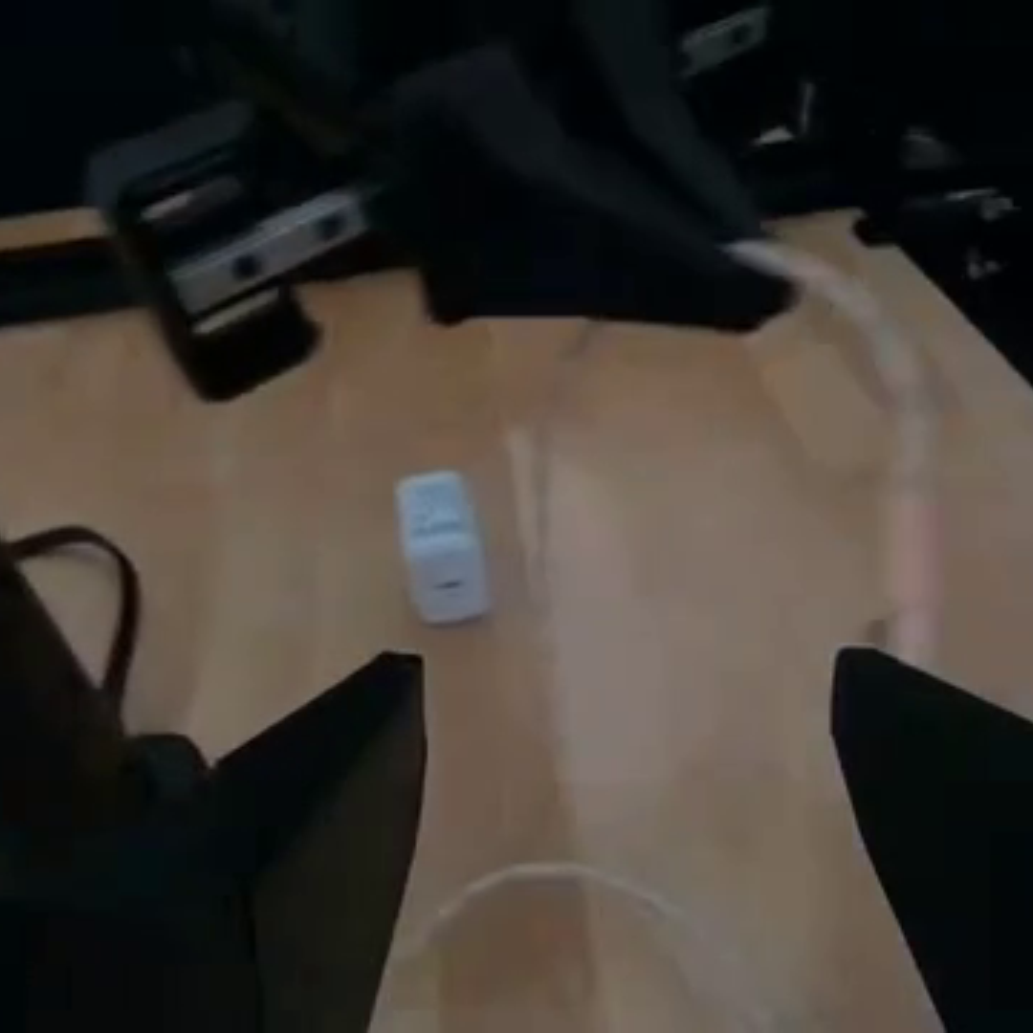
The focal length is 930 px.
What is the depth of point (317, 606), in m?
0.375
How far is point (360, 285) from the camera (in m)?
0.581
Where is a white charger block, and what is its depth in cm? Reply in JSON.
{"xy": [446, 540], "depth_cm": 34.1}
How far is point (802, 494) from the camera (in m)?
0.398
